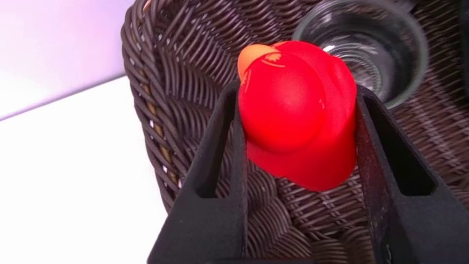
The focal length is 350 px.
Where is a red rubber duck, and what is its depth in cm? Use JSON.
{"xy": [299, 89], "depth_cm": 9.6}
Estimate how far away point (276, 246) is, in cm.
19.3
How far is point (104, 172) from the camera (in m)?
0.270
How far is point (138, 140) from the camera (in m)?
0.273
